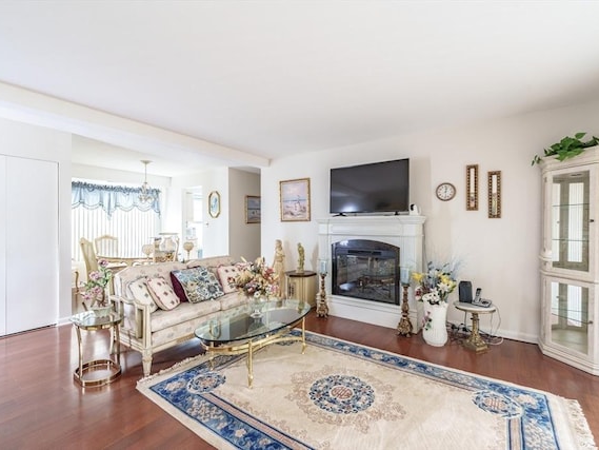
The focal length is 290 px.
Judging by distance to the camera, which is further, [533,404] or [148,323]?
[148,323]

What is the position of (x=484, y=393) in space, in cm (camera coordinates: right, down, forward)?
(142, 129, 220)

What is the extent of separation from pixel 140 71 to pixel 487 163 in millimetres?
3605

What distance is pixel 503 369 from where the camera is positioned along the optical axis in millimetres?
2583

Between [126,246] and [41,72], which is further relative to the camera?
[126,246]

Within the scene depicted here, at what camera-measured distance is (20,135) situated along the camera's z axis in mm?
3697

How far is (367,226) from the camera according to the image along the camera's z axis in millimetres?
3973

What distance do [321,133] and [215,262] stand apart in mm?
2188

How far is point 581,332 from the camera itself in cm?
264

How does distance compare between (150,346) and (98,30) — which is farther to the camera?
(150,346)

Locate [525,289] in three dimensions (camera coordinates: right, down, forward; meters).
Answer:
(2.50, 0.71, 3.17)

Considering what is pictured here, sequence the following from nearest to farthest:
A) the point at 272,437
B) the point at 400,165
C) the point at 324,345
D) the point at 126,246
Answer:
the point at 272,437 < the point at 324,345 < the point at 400,165 < the point at 126,246

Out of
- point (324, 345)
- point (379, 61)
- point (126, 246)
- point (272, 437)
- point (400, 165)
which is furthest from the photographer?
point (126, 246)

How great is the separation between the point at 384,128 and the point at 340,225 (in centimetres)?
142

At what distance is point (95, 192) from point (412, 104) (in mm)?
6656

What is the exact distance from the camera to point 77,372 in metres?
2.62

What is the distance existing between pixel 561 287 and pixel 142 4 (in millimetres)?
4014

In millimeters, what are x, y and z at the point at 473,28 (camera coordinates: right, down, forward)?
(1064, -1196, 1763)

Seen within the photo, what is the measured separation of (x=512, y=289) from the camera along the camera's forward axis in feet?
10.6

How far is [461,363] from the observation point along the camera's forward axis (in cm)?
271

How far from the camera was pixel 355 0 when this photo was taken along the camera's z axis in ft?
5.11

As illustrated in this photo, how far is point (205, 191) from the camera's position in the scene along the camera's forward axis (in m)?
6.62

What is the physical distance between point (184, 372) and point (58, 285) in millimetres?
2623
